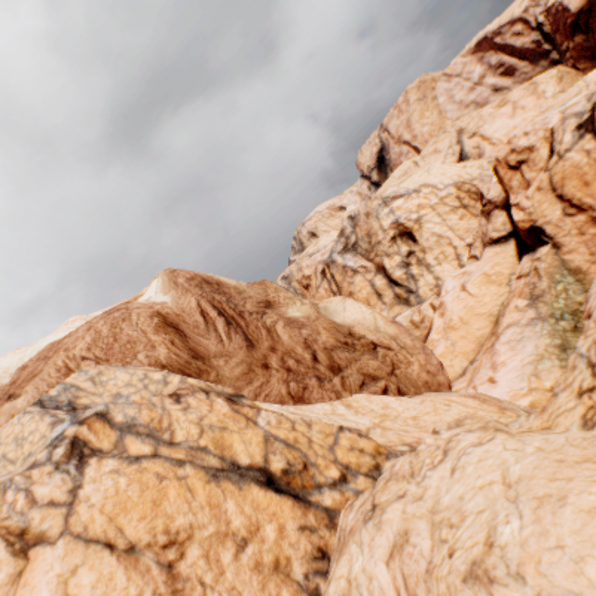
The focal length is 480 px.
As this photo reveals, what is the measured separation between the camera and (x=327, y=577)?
7.96 m

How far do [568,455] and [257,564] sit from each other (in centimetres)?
480

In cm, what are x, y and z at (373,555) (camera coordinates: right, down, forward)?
(105, 371, 701)

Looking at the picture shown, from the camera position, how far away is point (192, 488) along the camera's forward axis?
322 inches

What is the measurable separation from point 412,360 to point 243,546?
1542 centimetres

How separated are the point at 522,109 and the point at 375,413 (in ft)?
159

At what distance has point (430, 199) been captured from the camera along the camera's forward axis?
40759mm

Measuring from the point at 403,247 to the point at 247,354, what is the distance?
28029mm

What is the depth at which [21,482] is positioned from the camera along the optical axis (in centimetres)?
746

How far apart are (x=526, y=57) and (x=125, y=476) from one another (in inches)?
3477

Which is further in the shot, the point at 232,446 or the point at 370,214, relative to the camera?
the point at 370,214

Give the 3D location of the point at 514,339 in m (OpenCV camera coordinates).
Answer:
(9.72, 1.90, 22.82)

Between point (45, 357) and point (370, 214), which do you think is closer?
point (45, 357)

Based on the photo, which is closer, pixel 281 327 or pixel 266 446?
pixel 266 446

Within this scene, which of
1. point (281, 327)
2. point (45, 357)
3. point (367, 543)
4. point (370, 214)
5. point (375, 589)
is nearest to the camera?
point (375, 589)

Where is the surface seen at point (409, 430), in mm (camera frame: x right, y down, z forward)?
(3271, 4002, 14810)

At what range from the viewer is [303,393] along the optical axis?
16175 mm

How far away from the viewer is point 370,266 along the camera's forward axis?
42505mm

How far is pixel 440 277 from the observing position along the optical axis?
39387 millimetres

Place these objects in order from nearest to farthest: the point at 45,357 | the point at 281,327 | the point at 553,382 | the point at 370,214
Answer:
the point at 45,357 → the point at 281,327 → the point at 553,382 → the point at 370,214

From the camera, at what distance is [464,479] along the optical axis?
22.6ft

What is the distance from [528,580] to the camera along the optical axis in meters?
4.76

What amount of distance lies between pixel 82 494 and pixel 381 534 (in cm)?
468
